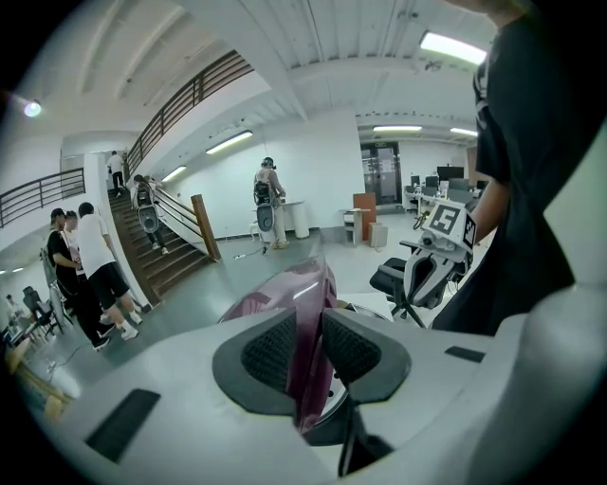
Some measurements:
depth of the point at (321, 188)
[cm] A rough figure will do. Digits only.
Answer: 289
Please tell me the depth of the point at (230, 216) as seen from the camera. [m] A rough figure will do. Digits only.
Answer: 3.53
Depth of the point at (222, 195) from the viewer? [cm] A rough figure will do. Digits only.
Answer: 336
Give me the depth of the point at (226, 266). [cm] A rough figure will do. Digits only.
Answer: 221
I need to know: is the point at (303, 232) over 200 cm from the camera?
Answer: Yep
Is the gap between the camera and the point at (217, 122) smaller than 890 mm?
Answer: Nope
